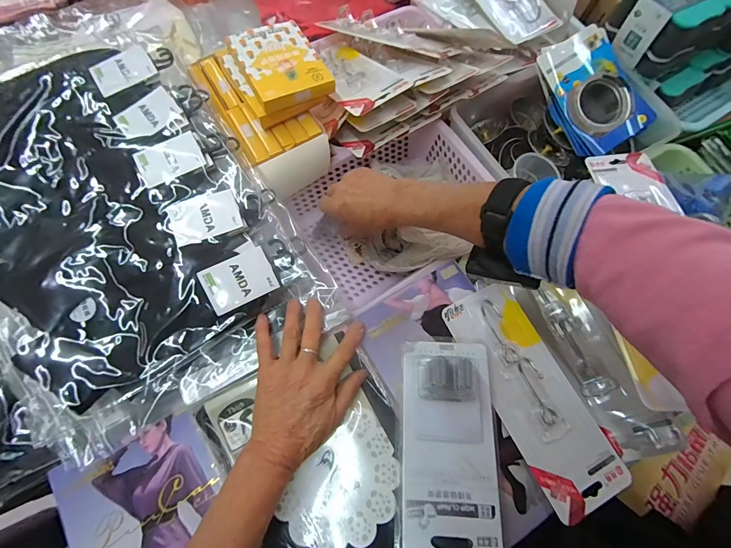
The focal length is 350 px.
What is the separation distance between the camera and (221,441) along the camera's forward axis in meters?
0.348

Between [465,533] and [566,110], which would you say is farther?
[566,110]

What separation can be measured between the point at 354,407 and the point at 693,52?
2.465 ft

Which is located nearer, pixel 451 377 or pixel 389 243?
pixel 451 377

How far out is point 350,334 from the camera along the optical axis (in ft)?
1.252

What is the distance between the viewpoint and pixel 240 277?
0.373 metres

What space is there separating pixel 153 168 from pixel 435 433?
0.420 m

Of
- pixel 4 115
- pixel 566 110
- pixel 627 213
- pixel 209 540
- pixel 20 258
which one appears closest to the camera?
pixel 627 213

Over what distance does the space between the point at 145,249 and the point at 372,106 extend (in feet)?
1.049

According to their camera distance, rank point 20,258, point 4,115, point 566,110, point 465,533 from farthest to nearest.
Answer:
point 566,110, point 4,115, point 20,258, point 465,533

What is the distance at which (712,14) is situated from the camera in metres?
0.493

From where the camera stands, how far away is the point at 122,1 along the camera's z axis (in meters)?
0.724

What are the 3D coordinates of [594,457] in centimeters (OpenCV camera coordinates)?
(23.4, 18.8, 35.8)

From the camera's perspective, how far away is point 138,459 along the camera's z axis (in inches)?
13.65

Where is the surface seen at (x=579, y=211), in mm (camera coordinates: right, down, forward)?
(149, -44, 244)

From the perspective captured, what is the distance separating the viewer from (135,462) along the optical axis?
0.346m

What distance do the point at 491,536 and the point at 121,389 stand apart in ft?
1.239

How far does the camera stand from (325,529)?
0.327m

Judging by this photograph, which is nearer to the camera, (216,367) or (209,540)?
(209,540)

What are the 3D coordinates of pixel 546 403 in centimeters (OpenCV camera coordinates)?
(19.2, 13.7, 37.2)

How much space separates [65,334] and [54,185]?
0.165m

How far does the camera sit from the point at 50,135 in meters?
0.381

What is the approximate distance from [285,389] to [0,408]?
0.290 metres
